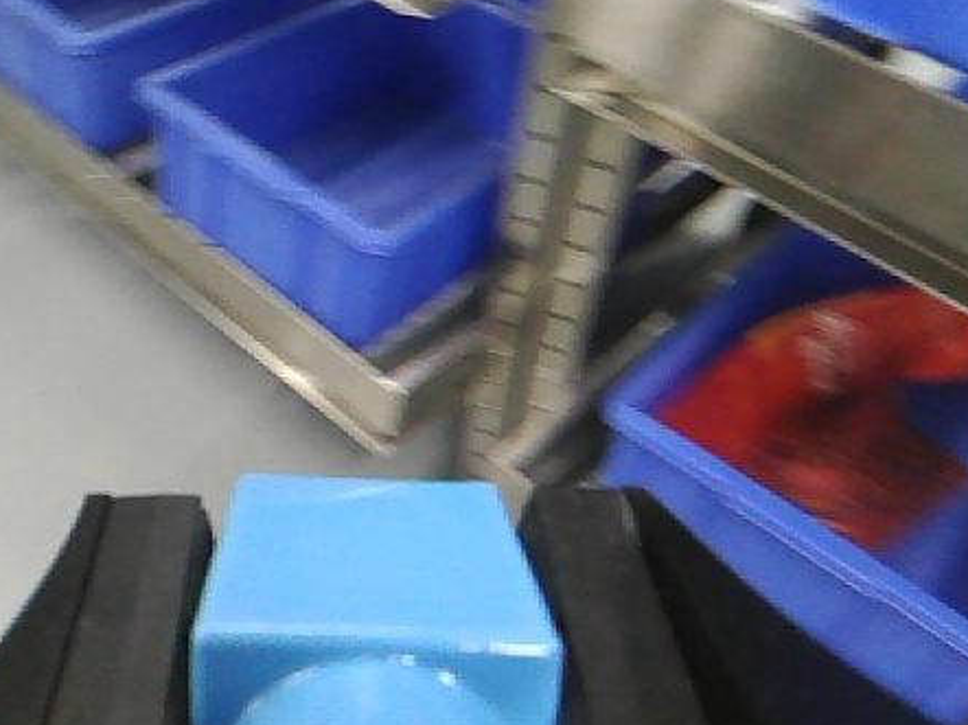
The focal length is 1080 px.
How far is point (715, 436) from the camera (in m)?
1.064
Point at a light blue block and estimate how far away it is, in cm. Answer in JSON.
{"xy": [377, 645], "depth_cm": 8.5}
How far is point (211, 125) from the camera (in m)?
1.038
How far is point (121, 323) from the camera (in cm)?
137.3
